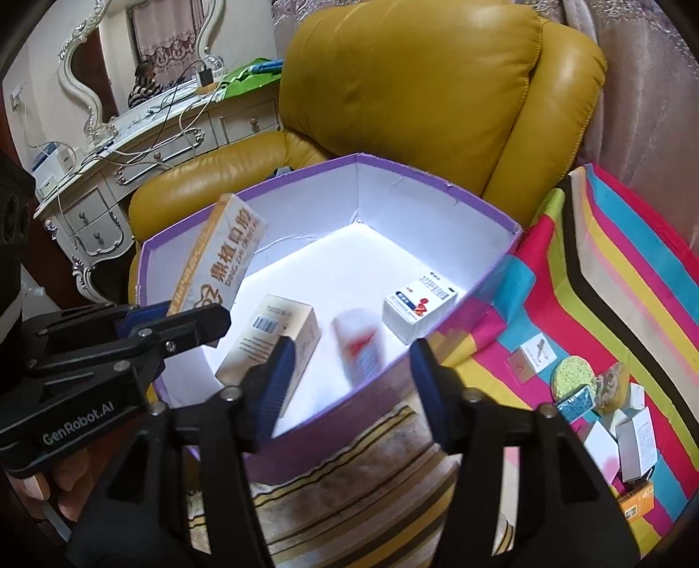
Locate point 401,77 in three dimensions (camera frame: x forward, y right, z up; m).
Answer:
(0.314, 0.075, 0.293)

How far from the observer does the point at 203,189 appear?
652 mm

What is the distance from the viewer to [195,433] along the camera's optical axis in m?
0.062

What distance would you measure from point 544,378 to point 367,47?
56.1 cm

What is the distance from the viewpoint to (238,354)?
204 mm

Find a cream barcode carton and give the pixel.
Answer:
(273,337)

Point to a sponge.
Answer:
(572, 376)

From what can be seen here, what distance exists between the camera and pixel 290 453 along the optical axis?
126mm

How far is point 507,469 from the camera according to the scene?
0.645 ft

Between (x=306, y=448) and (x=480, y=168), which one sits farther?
(x=480, y=168)

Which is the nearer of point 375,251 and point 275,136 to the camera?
point 375,251

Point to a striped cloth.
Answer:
[612, 284]

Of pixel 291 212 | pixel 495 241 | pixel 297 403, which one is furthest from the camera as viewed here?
pixel 291 212

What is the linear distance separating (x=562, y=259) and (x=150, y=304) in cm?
51.3

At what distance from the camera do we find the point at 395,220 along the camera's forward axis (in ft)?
1.204

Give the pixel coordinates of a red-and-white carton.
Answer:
(361,345)

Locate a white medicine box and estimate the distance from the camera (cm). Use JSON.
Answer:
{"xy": [420, 302], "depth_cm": 25.5}

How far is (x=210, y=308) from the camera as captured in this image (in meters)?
0.118

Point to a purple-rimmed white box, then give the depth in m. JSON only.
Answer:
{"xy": [507, 227], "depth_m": 0.231}

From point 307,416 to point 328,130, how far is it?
0.546 m

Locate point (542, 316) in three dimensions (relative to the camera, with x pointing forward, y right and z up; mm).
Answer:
(312, 277, -59)

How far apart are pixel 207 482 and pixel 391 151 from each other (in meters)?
0.438

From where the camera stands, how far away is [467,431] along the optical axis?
2.51 inches
